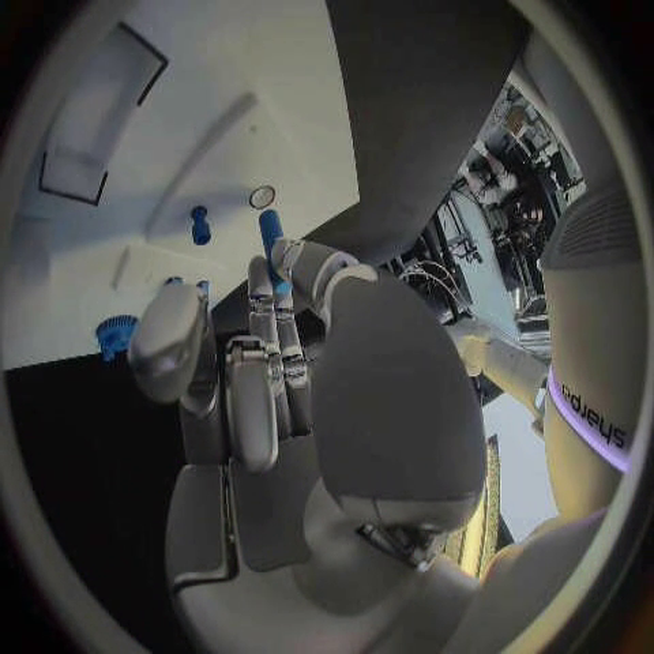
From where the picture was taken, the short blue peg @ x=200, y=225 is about 4 inches away.
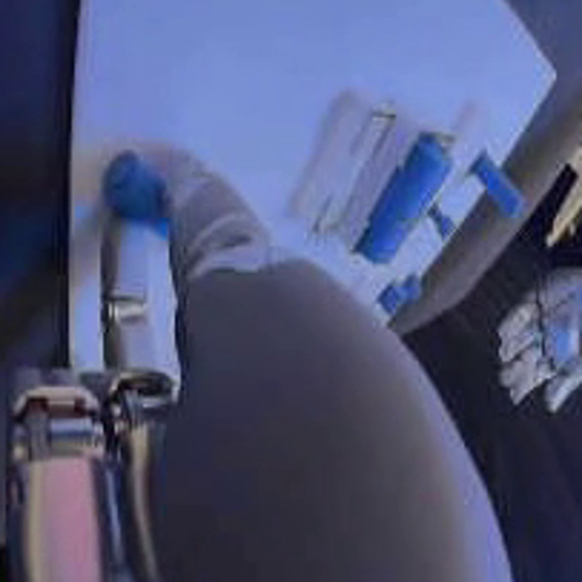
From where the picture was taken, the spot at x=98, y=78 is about 4 inches away.
